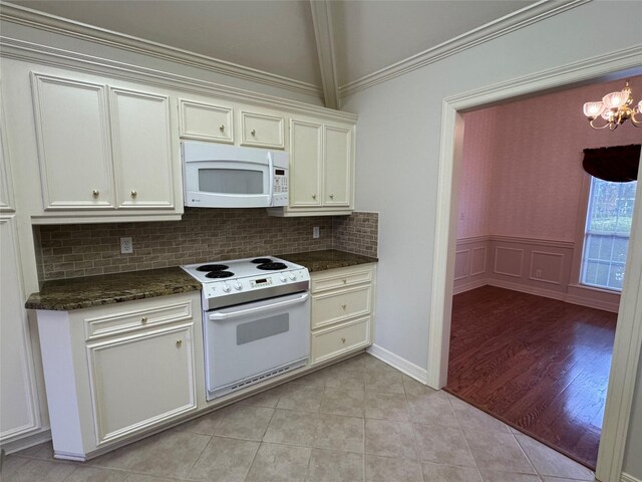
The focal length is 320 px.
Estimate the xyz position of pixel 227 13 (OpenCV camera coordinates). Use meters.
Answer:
(-0.63, -1.53, 2.13)

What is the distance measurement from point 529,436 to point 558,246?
144 inches

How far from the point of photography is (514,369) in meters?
2.74

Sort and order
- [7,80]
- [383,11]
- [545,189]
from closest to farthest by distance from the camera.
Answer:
[7,80] < [383,11] < [545,189]

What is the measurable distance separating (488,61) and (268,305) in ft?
6.97

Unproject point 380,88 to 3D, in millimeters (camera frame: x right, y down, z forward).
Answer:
(506, -1289, 2682)

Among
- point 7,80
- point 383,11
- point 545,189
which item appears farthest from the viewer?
point 545,189

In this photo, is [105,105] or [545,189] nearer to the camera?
[105,105]

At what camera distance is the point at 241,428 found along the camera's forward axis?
2057 millimetres

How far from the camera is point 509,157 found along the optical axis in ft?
16.6

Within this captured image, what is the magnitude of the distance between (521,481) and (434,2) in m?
2.77

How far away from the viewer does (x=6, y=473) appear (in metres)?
1.70

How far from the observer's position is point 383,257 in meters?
2.85

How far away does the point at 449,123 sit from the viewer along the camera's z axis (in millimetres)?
2215

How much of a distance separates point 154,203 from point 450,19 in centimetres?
222

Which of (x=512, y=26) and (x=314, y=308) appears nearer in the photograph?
(x=512, y=26)

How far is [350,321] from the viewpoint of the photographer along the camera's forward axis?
9.24ft

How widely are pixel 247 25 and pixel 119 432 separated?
274 cm

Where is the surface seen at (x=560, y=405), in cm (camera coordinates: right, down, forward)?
(172, 118, 227)

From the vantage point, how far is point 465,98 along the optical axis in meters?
2.10

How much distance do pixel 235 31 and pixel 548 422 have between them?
3439mm

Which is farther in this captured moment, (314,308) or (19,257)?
(314,308)

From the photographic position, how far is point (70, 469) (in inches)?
68.4
